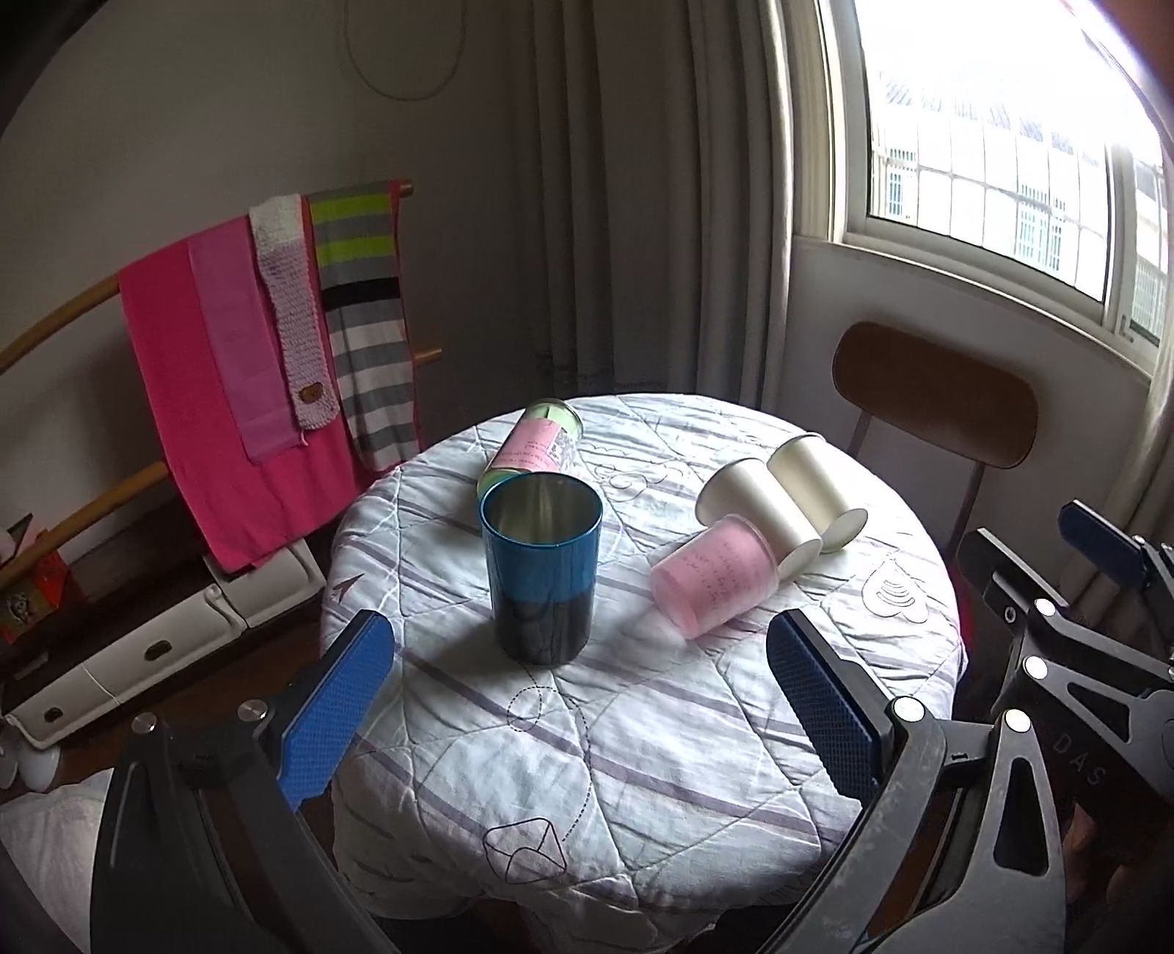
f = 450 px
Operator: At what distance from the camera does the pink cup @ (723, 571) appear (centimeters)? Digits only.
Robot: 26.3
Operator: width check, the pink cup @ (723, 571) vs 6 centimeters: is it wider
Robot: Yes.
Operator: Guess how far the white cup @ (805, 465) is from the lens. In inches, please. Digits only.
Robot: 13.5
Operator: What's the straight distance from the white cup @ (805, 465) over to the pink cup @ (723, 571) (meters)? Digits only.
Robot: 0.145
